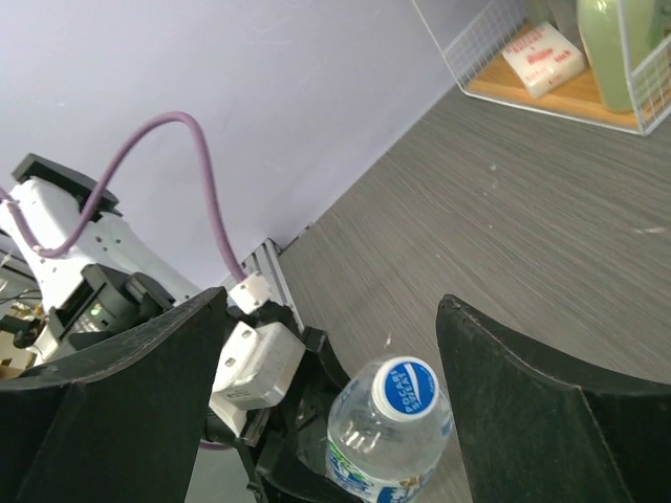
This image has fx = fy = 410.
<question>Would the blue-white bottle have to move left to line up with the gripper? Yes or no?</question>
<answer>Yes.</answer>
<question>In a straight line, is the white cap located at x=406, y=390 more than 4 cm from where the gripper's fingertips are? Yes or no?</question>
<answer>Yes.</answer>
